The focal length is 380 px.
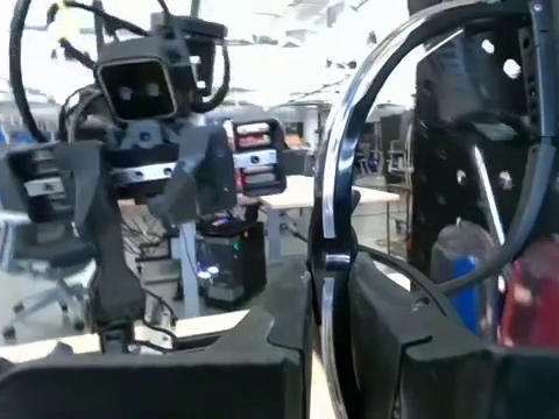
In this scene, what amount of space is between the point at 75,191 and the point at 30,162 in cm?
3.4

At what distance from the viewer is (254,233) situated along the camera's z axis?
2796 millimetres

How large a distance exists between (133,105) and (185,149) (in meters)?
0.054

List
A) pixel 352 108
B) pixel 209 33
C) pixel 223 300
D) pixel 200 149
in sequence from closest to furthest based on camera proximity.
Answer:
pixel 352 108, pixel 200 149, pixel 209 33, pixel 223 300

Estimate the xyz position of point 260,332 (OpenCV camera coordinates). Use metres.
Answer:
(-0.003, 0.020, 0.062)

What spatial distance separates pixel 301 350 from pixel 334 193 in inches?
1.70

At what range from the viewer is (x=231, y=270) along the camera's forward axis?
8.803 ft

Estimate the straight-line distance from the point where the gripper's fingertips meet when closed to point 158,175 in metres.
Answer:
0.187

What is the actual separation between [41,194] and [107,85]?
0.286 ft

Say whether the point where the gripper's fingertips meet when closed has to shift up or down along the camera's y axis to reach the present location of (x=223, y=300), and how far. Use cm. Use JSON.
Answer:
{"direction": "down", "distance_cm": 62.8}

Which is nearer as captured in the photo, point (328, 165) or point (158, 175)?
point (328, 165)

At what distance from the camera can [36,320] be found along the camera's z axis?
8.316ft

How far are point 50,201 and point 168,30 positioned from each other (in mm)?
150

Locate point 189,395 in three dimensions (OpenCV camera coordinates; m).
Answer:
(-0.008, 0.017, 0.035)

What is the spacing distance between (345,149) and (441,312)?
0.138 ft

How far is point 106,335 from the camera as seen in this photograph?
1.962ft

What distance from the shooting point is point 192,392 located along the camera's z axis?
0.113 feet

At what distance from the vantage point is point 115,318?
0.586 metres

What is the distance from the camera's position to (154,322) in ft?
2.233

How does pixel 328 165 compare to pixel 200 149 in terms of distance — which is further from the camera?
pixel 200 149

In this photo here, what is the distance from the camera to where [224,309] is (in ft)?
8.692

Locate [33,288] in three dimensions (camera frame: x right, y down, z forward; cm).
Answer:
(-199.7, 63.8, 308.8)

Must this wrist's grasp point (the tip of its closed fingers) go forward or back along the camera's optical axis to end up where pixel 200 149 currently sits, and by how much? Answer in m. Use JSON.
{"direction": "forward", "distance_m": 0.135}

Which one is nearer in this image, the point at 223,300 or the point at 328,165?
the point at 328,165

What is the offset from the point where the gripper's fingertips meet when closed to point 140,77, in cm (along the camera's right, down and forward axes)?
(-10.7, -10.7, 14.5)

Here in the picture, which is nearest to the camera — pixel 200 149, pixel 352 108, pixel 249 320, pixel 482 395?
pixel 482 395

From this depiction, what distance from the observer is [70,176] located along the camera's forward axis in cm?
25.3
